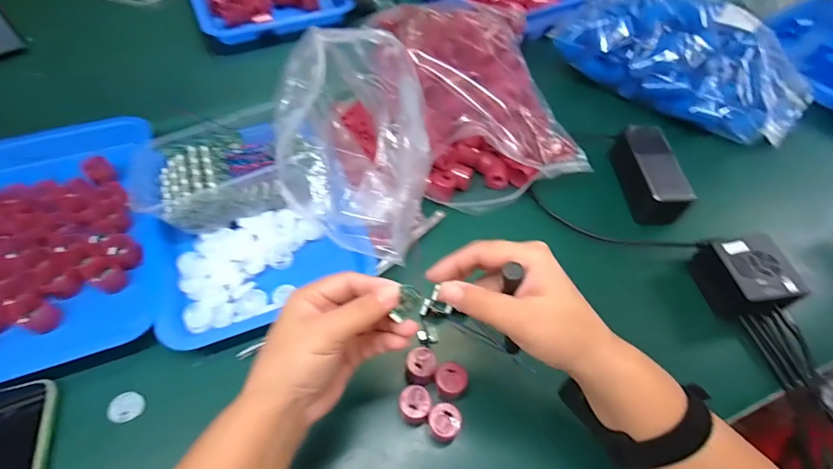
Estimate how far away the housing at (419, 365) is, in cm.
39.7
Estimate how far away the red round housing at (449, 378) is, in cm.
38.9
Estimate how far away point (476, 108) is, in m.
0.528
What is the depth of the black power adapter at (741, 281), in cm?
45.3
